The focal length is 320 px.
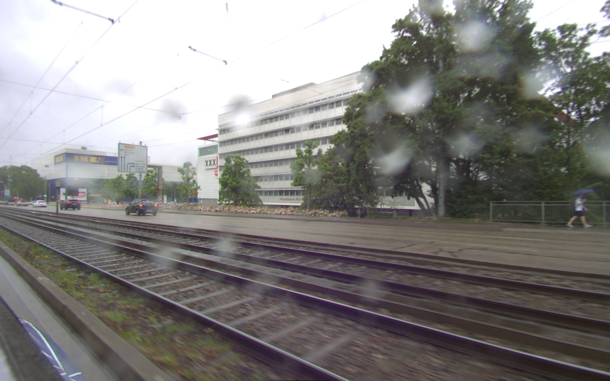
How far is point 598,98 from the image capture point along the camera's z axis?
847 inches

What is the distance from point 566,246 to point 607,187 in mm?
12401

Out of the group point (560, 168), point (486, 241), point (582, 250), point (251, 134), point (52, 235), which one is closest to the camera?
point (582, 250)

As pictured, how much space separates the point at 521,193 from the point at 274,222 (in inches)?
569

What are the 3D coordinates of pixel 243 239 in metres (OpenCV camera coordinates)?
(-2.11, 1.82, 11.75)

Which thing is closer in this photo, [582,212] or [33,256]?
[33,256]

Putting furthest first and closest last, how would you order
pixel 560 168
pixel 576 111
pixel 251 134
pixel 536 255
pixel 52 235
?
pixel 251 134 → pixel 576 111 → pixel 560 168 → pixel 52 235 → pixel 536 255

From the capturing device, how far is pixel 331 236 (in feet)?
39.6

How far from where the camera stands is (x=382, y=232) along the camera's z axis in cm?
1374

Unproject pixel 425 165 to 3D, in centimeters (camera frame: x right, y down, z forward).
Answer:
(836, -153, 2115)

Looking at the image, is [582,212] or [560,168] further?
[560,168]

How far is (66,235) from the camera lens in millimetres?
13675

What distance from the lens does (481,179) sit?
1986 cm

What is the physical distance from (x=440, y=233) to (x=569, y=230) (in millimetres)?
5584

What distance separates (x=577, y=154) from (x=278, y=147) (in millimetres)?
59500

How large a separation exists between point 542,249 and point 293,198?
202ft

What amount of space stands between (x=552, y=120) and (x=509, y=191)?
172 inches

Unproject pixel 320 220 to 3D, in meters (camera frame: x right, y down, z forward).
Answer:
(1.41, 2.11, 22.26)

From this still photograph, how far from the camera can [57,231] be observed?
15162mm

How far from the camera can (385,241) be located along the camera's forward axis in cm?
1070

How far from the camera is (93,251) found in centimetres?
1019

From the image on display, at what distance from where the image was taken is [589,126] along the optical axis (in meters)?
18.8

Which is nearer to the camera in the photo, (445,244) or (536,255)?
(536,255)
